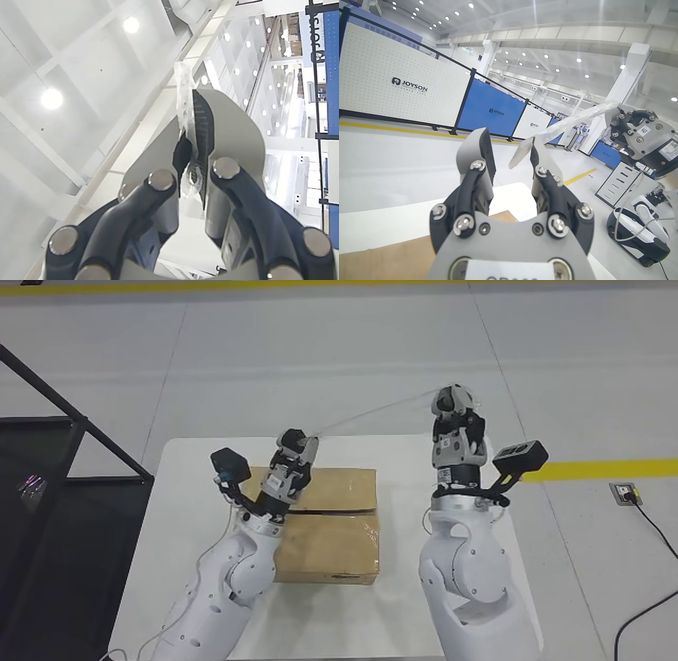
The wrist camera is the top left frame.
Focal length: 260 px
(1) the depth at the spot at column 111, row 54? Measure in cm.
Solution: approx. 500.1cm
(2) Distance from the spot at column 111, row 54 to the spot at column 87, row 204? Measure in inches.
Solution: approx. 105.4in
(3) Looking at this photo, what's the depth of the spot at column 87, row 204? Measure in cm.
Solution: approx. 405.1cm
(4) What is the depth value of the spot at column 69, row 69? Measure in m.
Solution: approx. 4.464m
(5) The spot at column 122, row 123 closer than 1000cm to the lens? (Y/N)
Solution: Y
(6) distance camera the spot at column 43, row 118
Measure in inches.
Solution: approx. 168.9in
